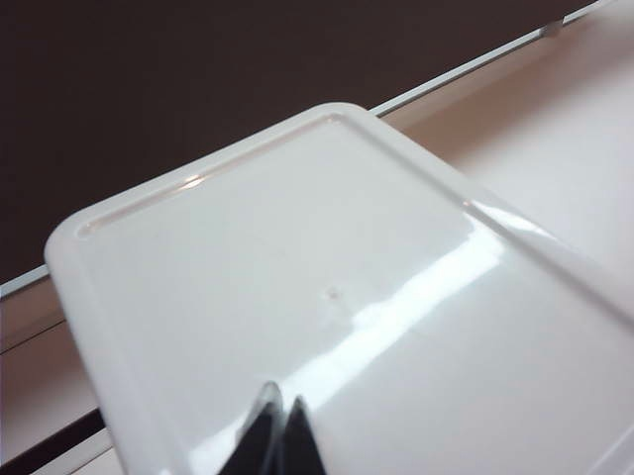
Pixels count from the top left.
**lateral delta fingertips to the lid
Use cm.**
0.7cm to the right, more or less.

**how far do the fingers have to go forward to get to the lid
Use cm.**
Around 4.9cm forward.

